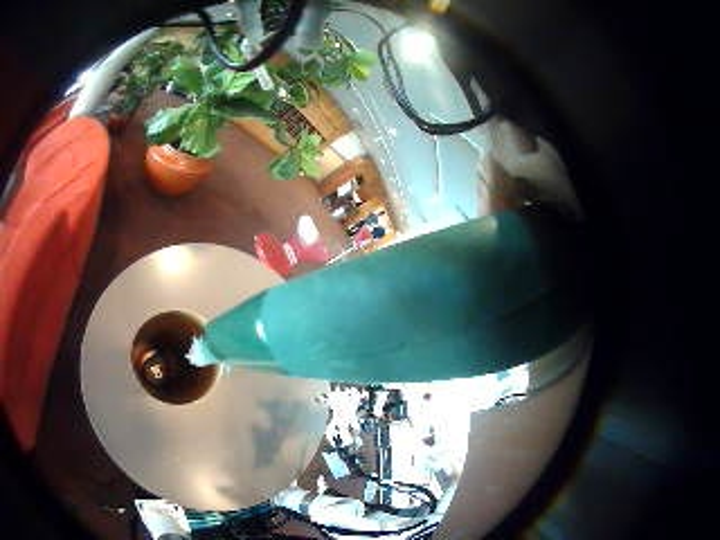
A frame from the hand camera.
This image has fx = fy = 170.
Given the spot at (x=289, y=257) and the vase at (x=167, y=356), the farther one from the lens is the spot at (x=289, y=257).
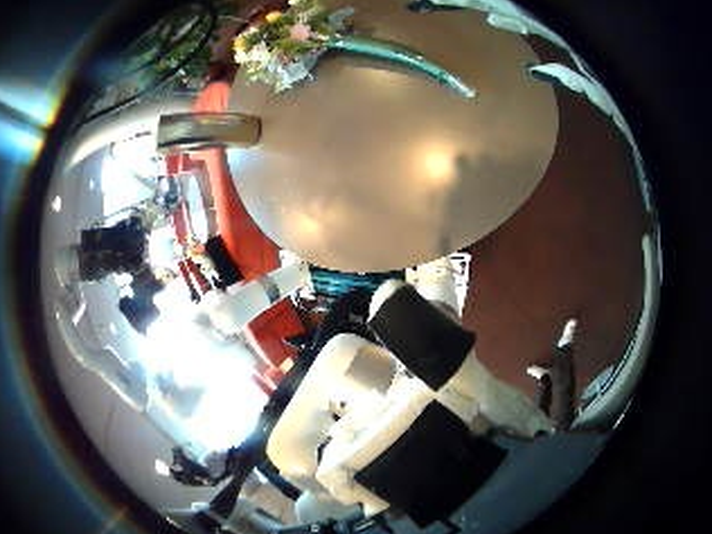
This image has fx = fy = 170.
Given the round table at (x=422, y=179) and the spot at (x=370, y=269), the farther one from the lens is the spot at (x=370, y=269).
